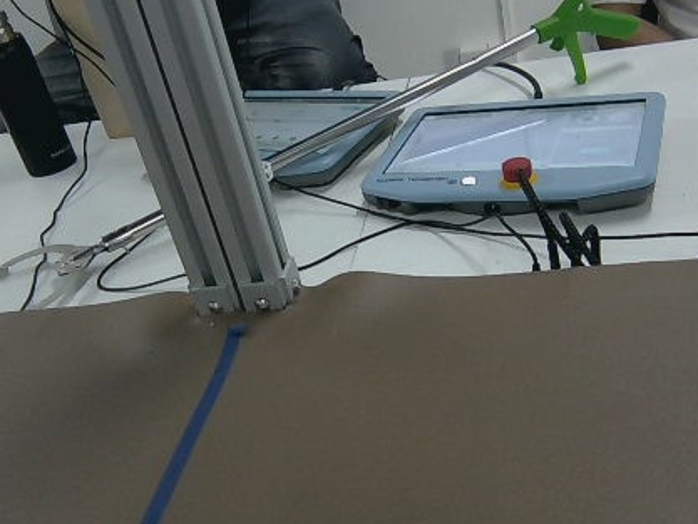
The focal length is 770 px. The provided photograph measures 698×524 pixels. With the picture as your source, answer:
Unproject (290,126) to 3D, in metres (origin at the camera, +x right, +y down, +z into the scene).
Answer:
(-0.076, -0.176, 1.006)

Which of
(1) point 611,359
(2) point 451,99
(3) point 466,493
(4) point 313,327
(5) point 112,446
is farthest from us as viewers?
(2) point 451,99

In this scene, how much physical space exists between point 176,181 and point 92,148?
0.775 metres

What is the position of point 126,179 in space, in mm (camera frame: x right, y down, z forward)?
(-297, -110, 1047)

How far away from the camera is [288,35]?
1292mm

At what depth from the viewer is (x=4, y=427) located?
0.482 m

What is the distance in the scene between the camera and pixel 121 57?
43.2cm

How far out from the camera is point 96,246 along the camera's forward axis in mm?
840

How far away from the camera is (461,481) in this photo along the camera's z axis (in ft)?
1.205

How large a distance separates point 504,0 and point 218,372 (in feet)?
6.646

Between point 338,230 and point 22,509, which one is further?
point 338,230

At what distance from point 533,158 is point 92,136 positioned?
2.445 ft

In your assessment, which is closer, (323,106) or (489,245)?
(489,245)

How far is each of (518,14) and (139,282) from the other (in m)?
1.787

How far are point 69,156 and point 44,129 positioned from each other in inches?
2.10

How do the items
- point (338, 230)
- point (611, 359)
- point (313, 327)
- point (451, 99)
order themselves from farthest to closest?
point (451, 99) → point (338, 230) → point (313, 327) → point (611, 359)

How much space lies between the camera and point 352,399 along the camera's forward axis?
43.2 cm

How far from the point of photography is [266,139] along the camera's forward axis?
3.229 feet

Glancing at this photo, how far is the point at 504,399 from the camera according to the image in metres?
0.406

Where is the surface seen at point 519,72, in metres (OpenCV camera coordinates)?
(0.236, -0.262, 1.055)

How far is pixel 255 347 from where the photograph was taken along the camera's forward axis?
49.1 centimetres

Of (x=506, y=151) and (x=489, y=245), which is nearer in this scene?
(x=489, y=245)

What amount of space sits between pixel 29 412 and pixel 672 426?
373mm
